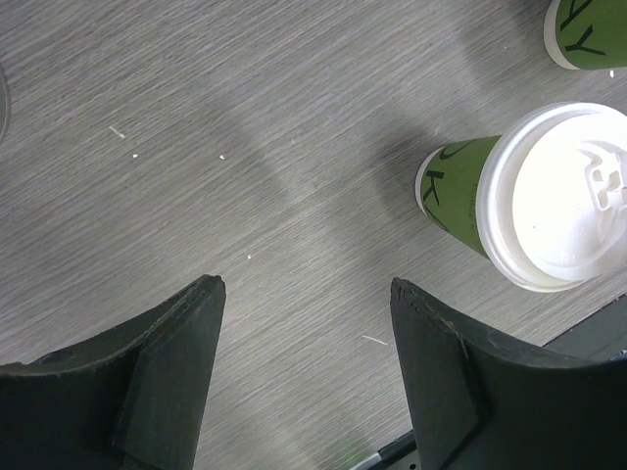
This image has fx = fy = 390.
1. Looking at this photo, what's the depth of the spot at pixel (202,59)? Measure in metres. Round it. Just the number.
0.24
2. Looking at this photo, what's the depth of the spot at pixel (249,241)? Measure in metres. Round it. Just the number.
0.28
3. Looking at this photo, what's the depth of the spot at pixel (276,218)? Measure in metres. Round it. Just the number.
0.28
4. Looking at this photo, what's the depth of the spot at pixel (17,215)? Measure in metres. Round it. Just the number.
0.25
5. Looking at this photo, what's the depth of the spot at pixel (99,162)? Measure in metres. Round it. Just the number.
0.25
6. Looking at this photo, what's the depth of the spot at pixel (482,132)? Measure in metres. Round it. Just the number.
0.29
